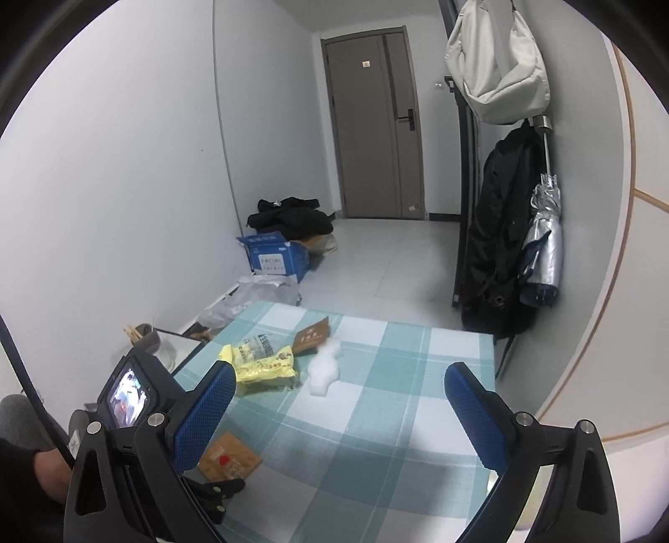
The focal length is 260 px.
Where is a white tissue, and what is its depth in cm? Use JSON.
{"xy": [324, 368], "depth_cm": 31.0}
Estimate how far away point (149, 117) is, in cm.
66.8
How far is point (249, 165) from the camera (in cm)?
134.0
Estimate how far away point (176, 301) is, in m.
0.987
